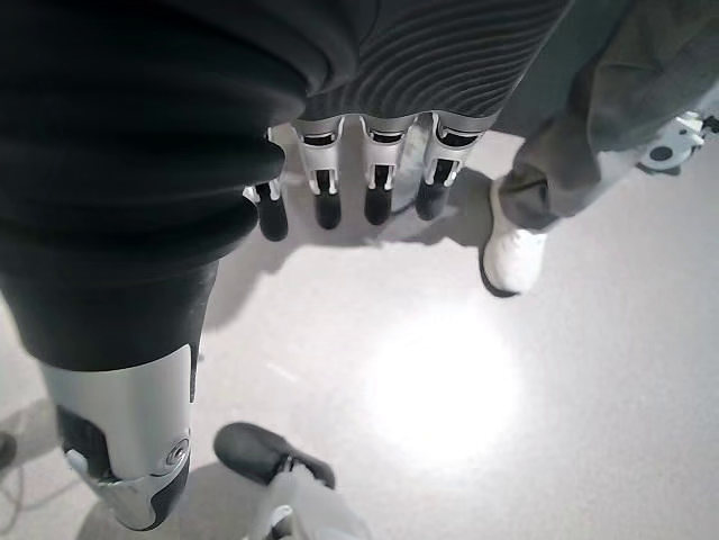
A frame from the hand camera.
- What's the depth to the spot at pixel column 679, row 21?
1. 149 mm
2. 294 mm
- 2
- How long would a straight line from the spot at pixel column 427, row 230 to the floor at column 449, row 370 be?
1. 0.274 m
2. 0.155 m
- 1
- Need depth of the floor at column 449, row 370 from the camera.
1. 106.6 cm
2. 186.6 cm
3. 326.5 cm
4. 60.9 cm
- 4
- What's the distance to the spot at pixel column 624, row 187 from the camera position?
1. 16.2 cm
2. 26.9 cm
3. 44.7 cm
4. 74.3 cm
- 4
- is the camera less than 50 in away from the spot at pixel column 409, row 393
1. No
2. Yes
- 2
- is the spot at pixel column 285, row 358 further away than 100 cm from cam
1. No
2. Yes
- 1
